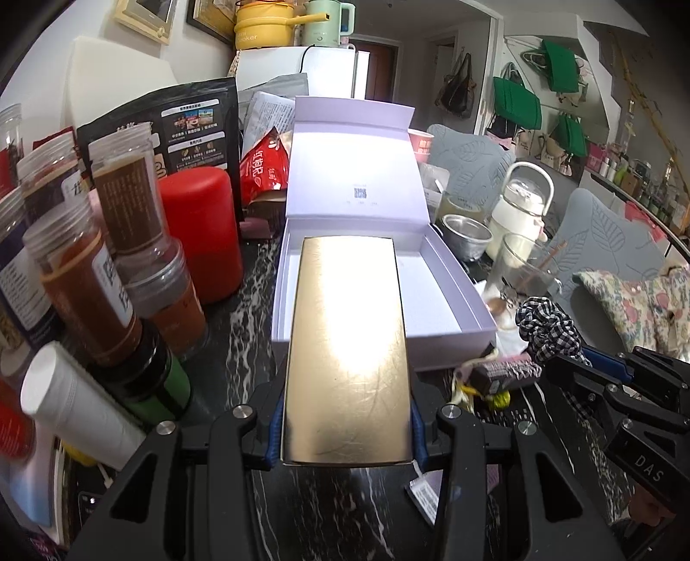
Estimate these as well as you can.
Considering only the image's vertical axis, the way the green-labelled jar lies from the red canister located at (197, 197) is down.
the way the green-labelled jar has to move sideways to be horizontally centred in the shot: right.
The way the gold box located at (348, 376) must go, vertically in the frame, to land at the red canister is up.
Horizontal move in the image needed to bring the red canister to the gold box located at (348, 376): right.
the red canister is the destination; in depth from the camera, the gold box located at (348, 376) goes farther
